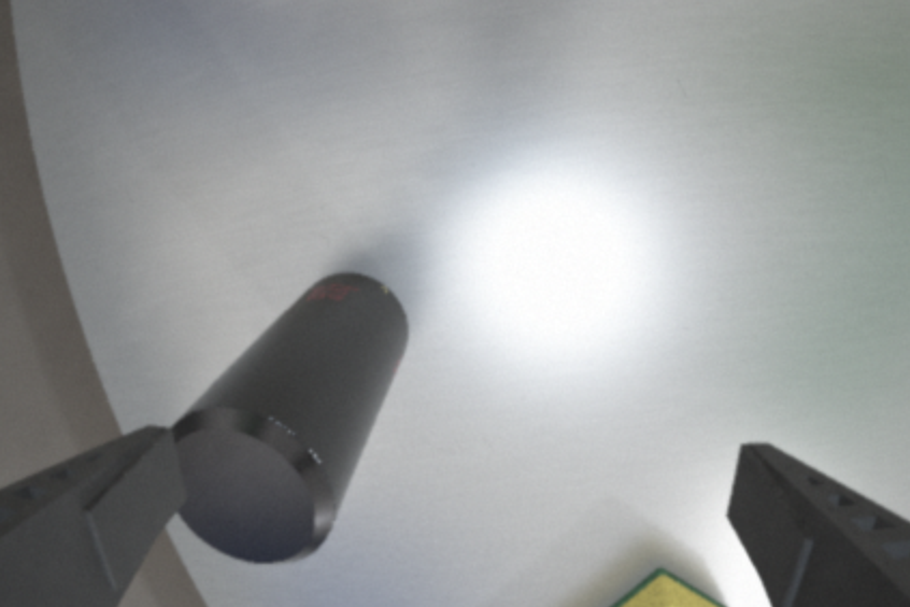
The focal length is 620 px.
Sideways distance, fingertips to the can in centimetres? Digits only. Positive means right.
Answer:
-4.4
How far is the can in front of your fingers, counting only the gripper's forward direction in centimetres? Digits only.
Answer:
4.0
